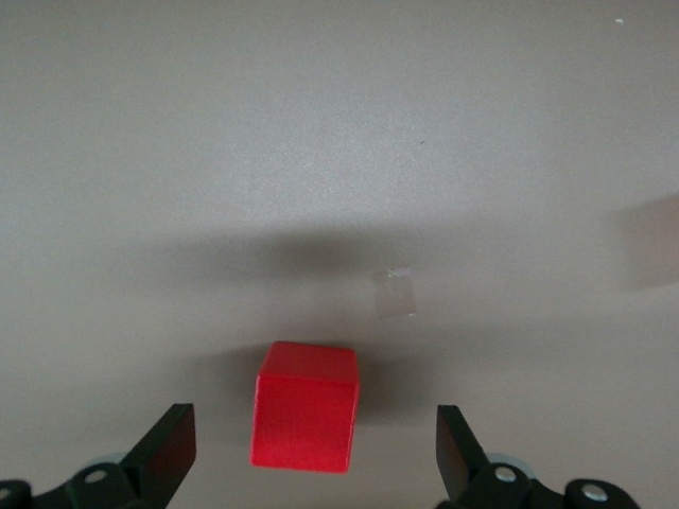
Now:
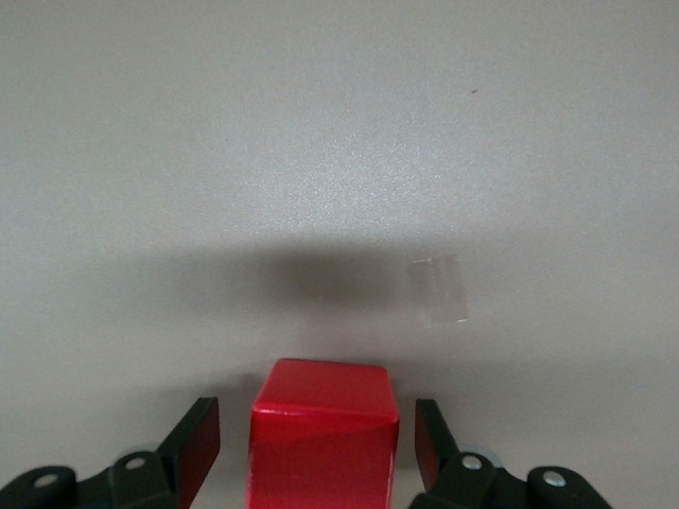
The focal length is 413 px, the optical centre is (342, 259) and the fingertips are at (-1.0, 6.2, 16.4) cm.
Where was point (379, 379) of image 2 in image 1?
[348, 358]
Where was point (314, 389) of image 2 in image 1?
[301, 365]
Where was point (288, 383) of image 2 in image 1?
[282, 360]
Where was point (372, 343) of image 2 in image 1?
[344, 331]
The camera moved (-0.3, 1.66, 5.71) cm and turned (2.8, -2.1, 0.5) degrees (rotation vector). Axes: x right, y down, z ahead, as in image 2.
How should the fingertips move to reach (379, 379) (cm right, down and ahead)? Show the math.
Same point in image 1: (348, 358)
Lens distortion: small
With the camera's turn undone = (348, 358) rotated by (-2.8, 2.1, -0.5) degrees = (364, 380)
Parallax in x = 364 - 379 = -15 px
Pixels from centre = 364 - 342 = 22 px
Depth = (focal length * move right - pixels from centre * move ahead) / parallax = (413 * (-0.3) - 22 * 5.71) / (-15) = (-123.9 - 125.62) / (-15) = -249.52 / (-15) = 16.6 cm
Right of the camera = (x - centre x) * depth / focal length = (379 - 342) * 16.6 / 413 = 1.5 cm
Down from the camera = (y - centre y) * depth / focal length = (379 - 259) * 16.6 / 413 = 4.8 cm
Offset = (right, down, depth) - fingertips = (1.5, 4.8, 16.6) - (-1.0, 6.2, 16.4) = (2.5, -1.4, 0.2) cm
Would the fingertips close on that exact spot? maybe
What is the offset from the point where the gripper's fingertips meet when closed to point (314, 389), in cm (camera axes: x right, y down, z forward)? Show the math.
Same point in image 1: (301, 365)
Lens distortion: small
With the camera's turn undone = (301, 365) rotated by (-2.8, 2.1, -0.5) degrees = (317, 387)
Parallax in x = 317 - 314 = 3 px, too small to triangulate
Estimated depth ~ 15.1 cm
Right of the camera = (x - centre x) * depth / focal length = (314 - 342) * 15.1 / 413 = -1.0 cm
Down from the camera = (y - centre y) * depth / focal length = (389 - 259) * 15.1 / 413 = 4.8 cm
Offset = (right, down, depth) - fingertips = (-1.0, 4.8, 15.1) - (-1.0, 6.2, 16.4) = (0.0, -1.4, -1.3) cm
Would the fingertips close on that exact spot? maybe
